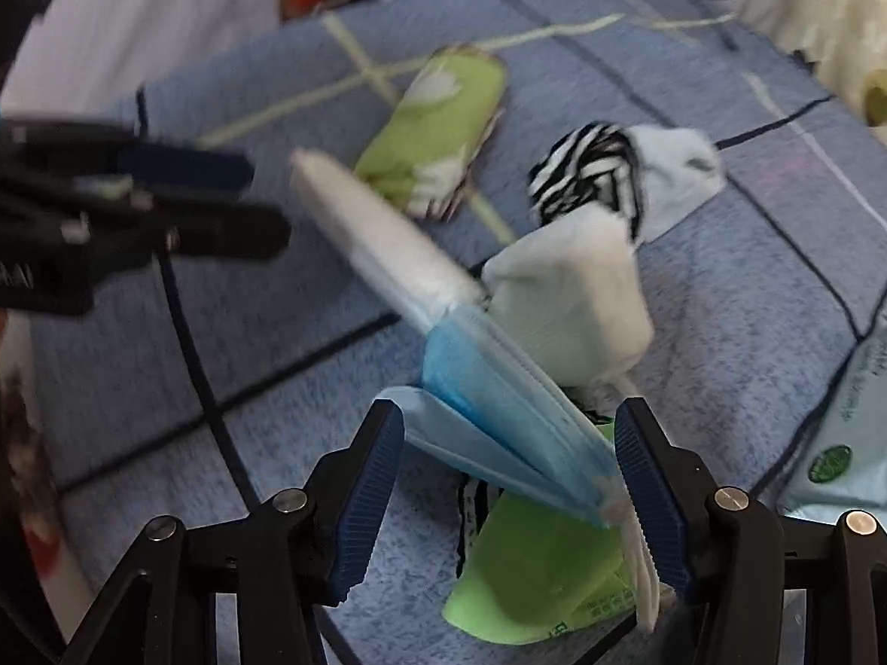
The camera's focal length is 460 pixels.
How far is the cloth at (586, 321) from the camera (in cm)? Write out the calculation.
True span ≈ 6.5 cm
Opposite edges: (537, 230), (616, 376)
Span in pixels = sqrt((616 - 537)^2 + (376 - 230)^2) = 166 px
Depth = focal length * true span / span in pixels = 460 * 6.5 / 166 = 18.0 cm
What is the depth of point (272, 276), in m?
0.19
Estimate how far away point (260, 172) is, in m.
0.22
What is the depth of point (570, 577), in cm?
12.4
